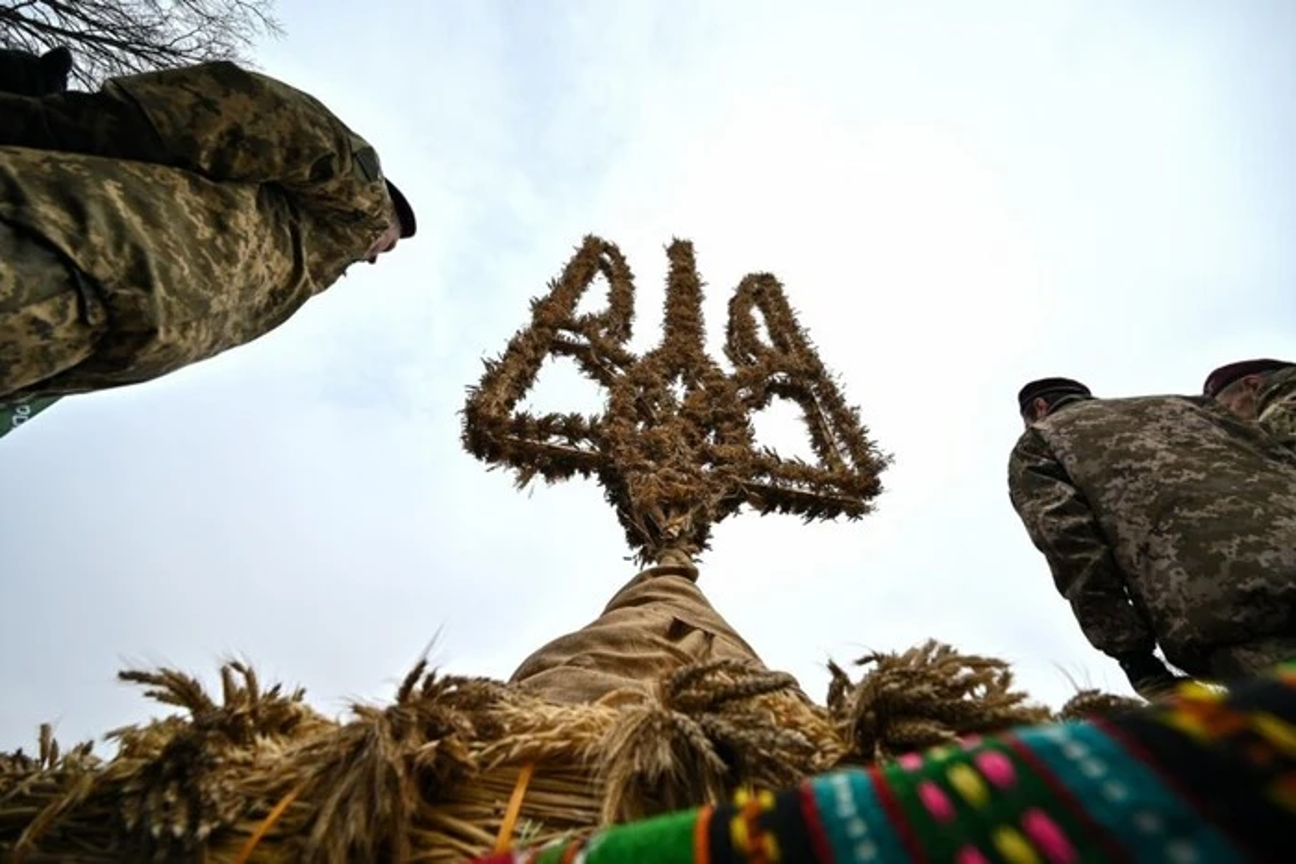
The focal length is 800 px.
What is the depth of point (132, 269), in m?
1.084
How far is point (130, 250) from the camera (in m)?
1.084
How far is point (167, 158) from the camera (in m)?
1.239
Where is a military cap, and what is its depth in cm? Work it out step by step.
Pixel: (1239, 374)
Endpoints: (1202, 385), (1295, 363)
Apparent size = sqrt((1295 - 1202)^2 + (385 - 363)^2) = 96 px
True size ≈ 24.0 cm
Depth = focal length * true size / apparent size = 800 * 24.0 / 96 = 200.0 cm
